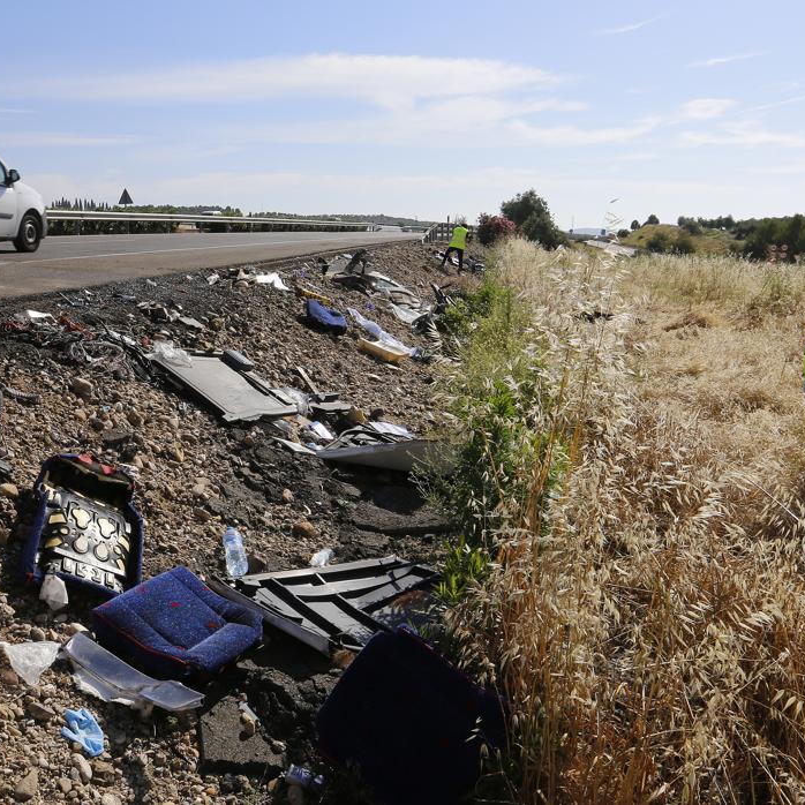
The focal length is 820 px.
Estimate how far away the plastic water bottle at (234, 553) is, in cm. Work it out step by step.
Edges: (231, 525), (238, 579)
True span: about 32.5 cm
Span in the image = sqrt((238 - 231)^2 + (579 - 525)^2) = 54 px
Distance from the camera = focal length * true span / span in the image = 820 * 32.5 / 54 = 493.5 cm
